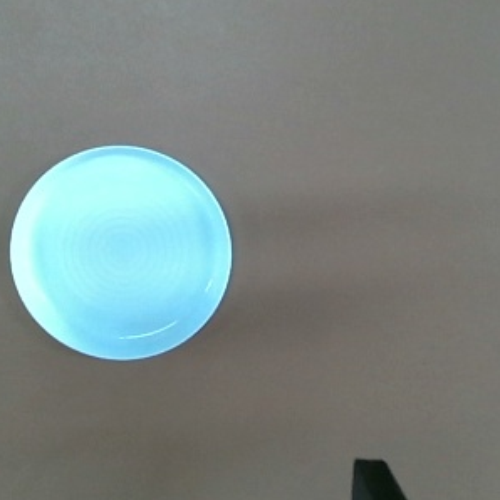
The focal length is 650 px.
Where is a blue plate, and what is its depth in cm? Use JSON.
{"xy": [119, 250], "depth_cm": 56.2}
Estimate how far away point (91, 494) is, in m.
0.608
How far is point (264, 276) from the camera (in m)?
0.578
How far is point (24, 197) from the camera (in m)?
0.551
